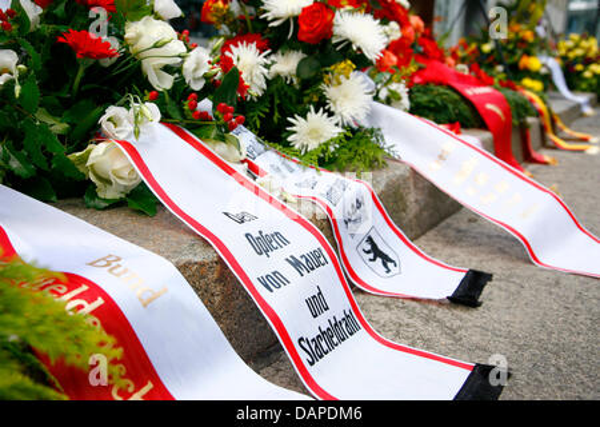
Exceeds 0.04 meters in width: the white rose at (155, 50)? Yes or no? yes
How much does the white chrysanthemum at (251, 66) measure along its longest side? Along its longest axis, the white chrysanthemum at (251, 66) measures 0.09 meters.
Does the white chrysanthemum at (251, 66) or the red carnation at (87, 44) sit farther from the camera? From the camera's viewpoint, the farther of the white chrysanthemum at (251, 66) and the red carnation at (87, 44) is the white chrysanthemum.
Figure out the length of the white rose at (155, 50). Along its longest axis, the white rose at (155, 50) measures 0.10 meters.
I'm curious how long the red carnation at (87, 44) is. Along its longest axis, the red carnation at (87, 44) measures 0.08 meters.
